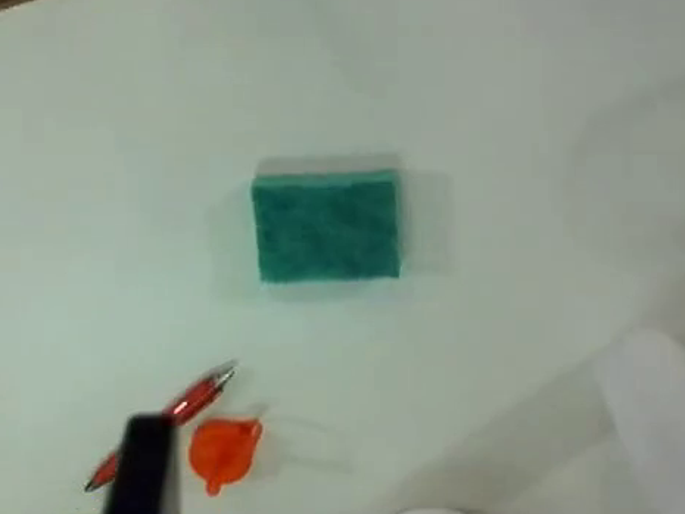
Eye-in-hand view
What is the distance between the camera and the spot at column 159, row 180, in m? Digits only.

0.615

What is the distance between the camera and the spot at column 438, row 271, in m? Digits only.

0.637

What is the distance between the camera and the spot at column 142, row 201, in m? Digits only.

0.620

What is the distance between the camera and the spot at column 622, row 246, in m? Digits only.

0.630

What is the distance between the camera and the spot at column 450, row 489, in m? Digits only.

0.698

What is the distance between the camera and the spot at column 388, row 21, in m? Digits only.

0.580

